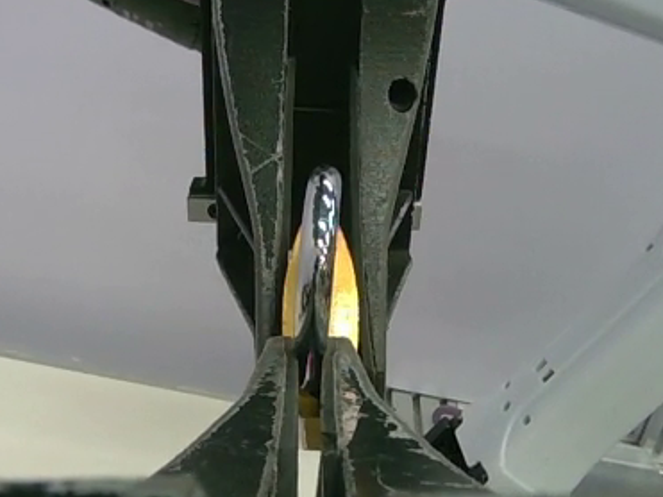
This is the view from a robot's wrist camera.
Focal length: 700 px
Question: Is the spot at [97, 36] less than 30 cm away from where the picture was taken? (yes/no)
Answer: no

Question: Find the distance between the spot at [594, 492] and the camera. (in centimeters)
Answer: That's 64.0 cm.

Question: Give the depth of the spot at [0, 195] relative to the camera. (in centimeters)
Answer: Somewhere near 68.6 cm.

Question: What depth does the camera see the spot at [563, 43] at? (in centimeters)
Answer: 60.7 cm from the camera.

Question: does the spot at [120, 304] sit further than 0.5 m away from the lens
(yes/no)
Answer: yes

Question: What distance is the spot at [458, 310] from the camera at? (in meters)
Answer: Close to 0.703 m.

